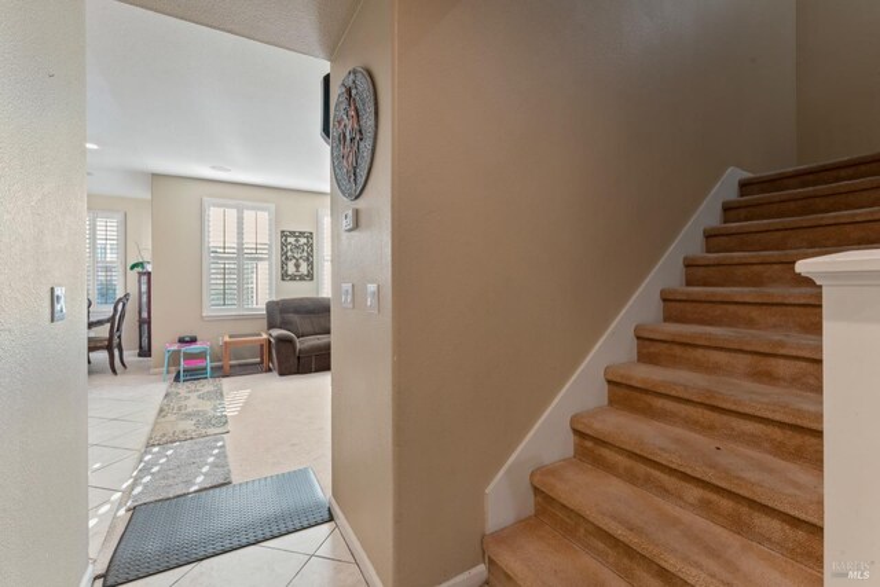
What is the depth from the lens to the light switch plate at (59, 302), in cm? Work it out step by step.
Edges: (58, 286), (58, 322)
Real size across the line of sight ≈ 11.7 cm
Size in the image = 322 - 286 = 36 px
Focal length ≈ 380 px
Depth = focal length * real size / size in the image = 380 * 11.7 / 36 = 123.5 cm
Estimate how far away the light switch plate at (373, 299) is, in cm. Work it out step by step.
Edges: (372, 283), (372, 312)
Real size across the line of sight ≈ 11.2 cm
Size in the image = 312 - 283 = 29 px
Depth = focal length * real size / size in the image = 380 * 11.2 / 29 = 146.8 cm
